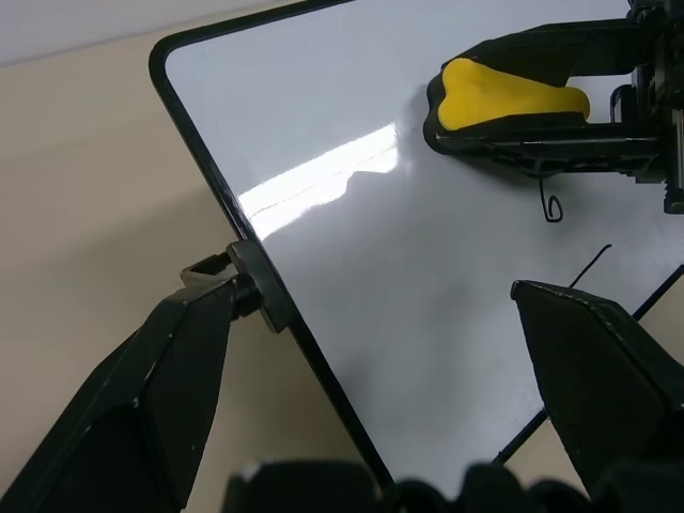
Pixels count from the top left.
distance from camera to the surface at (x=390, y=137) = 17 cm
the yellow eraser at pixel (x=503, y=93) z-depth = 17 cm
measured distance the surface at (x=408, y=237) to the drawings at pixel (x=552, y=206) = 8 cm
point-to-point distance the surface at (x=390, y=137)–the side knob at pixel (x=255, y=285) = 8 cm
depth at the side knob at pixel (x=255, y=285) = 13 cm
